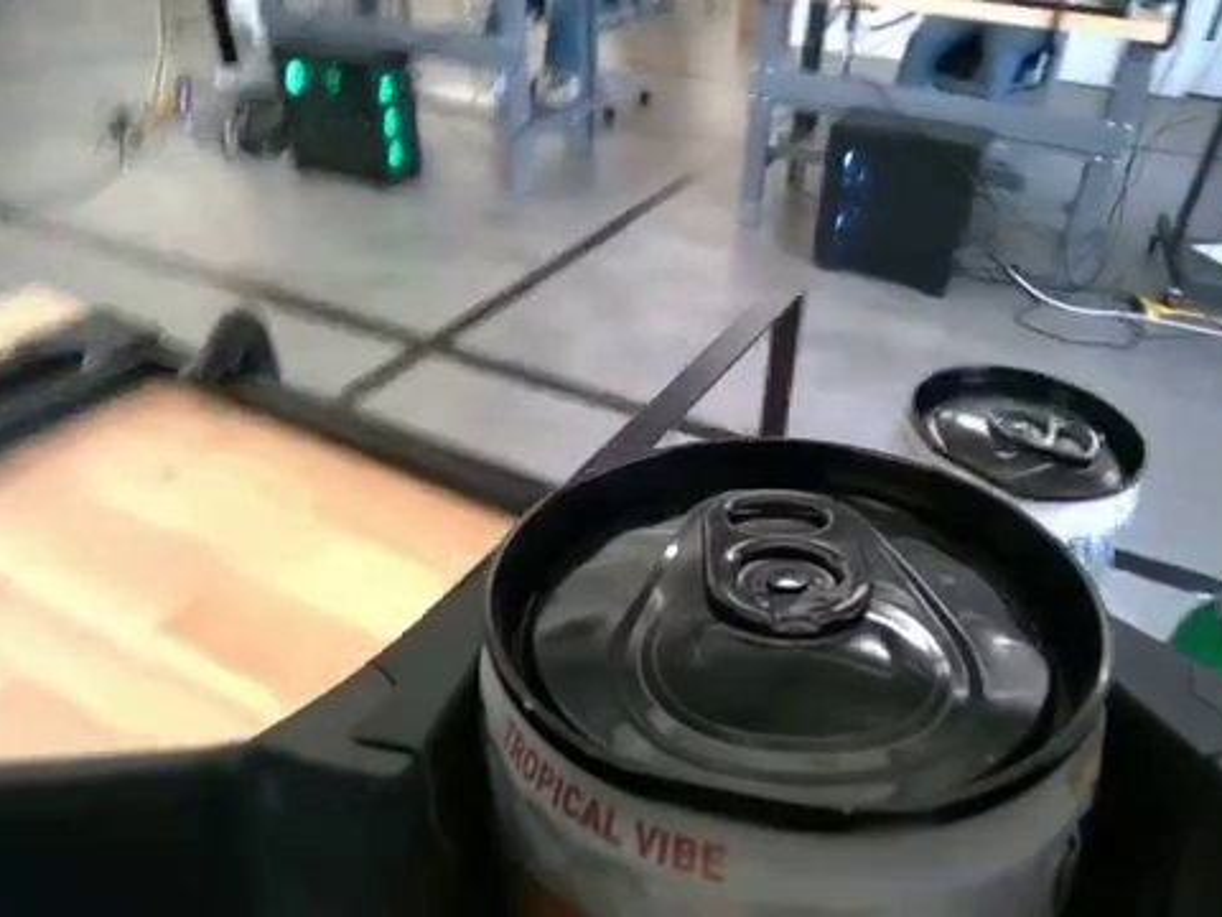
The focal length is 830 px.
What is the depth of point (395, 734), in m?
0.062
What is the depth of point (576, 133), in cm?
340.1
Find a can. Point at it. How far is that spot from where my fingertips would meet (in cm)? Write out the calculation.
Where the fingertips would meet: pixel (772, 602), depth: about 10.9 cm
Can: pixel (798, 658), depth: about 7.5 cm
Forward = object depth - fingertip depth = 7.5 - 10.9 = -3.4 cm
Right of the fingertips: about -0.1 cm
Down from the fingertips: about -0.1 cm
Total distance = sqrt(forward^2 + right^2 + down^2) = sqrt((-3.4)^2 + (-0.1)^2 + (-0.1)^2) = 3.4 cm
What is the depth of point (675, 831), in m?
0.064
